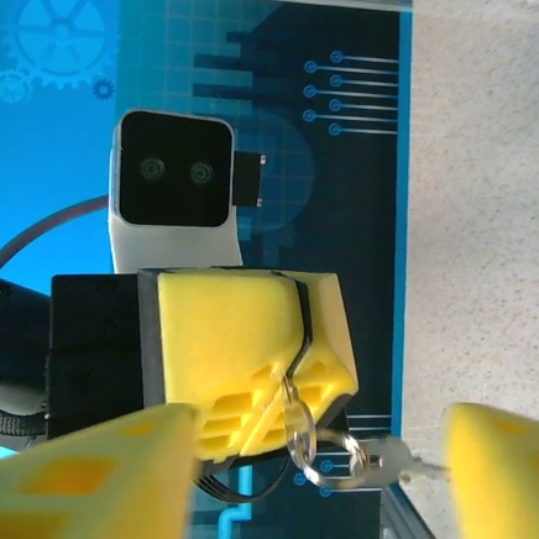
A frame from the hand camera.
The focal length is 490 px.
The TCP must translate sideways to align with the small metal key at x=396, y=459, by 1.7 cm right.
